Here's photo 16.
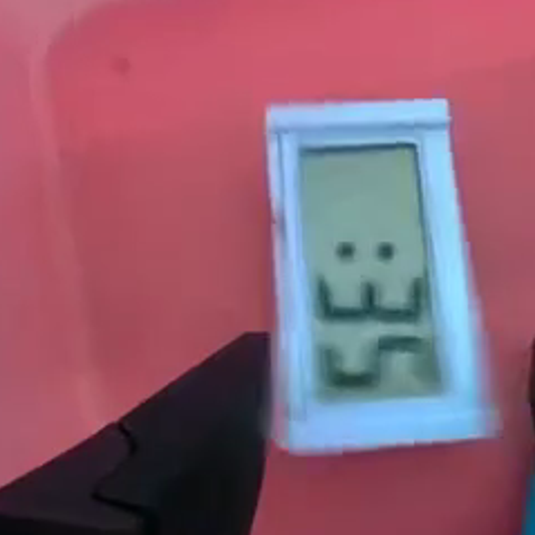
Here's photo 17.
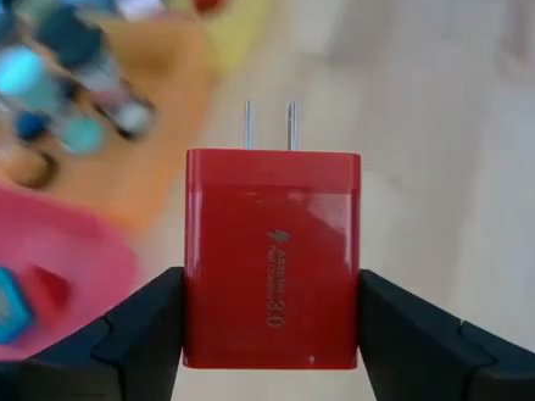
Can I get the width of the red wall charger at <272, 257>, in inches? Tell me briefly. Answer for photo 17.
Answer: 1.7in
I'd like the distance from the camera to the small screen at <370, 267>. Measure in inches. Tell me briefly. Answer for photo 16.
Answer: Its depth is about 4.9in.
